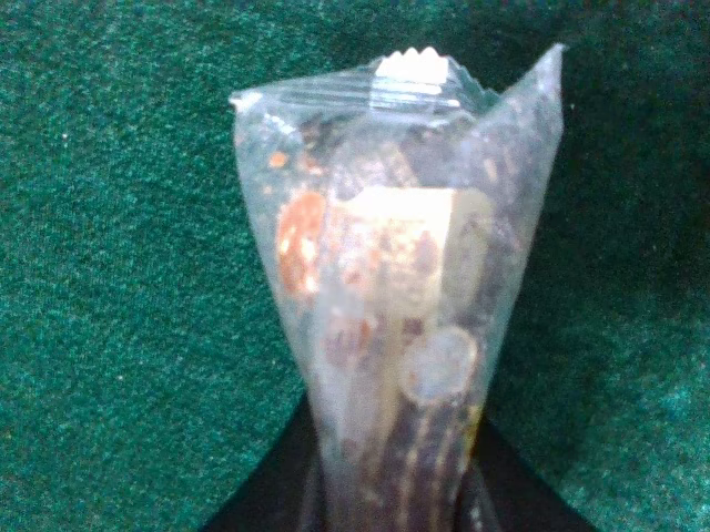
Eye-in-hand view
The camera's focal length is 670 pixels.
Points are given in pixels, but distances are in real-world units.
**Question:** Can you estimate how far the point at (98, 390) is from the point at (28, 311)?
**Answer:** ~2.7 cm

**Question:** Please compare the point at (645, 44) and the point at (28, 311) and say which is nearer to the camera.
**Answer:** Pretty sure it's the point at (645, 44).

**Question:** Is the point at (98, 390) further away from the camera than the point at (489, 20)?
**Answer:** yep

